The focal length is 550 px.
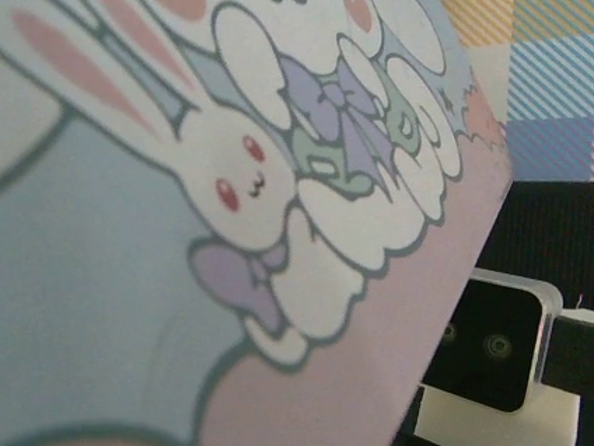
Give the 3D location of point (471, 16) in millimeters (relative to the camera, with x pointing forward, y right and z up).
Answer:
(686, 205, 244)

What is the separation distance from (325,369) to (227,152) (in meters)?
0.028

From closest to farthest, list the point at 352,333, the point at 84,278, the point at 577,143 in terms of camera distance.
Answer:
1. the point at 84,278
2. the point at 352,333
3. the point at 577,143

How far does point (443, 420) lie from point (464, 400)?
0.011 m

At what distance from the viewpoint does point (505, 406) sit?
182 millimetres

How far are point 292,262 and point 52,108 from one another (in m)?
0.032

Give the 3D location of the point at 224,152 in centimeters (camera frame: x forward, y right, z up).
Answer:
(6.4, -0.8, 0.8)

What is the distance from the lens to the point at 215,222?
0.060 meters

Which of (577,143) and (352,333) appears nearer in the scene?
(352,333)

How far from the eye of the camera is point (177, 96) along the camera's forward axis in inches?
2.44

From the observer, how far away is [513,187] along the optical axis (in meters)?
0.501

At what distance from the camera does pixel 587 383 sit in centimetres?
17.8

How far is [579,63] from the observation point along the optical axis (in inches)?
25.20

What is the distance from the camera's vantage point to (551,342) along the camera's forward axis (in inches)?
7.25

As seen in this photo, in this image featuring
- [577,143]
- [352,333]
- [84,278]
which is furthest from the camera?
[577,143]

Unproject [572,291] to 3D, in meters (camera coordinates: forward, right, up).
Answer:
(0.470, 0.226, -0.057)

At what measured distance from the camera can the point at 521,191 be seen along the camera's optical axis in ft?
1.626

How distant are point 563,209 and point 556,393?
332 millimetres

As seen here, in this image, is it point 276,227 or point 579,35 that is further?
point 579,35

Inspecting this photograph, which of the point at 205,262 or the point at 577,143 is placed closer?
the point at 205,262

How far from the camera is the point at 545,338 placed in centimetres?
18.2

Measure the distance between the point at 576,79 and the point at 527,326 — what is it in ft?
1.799
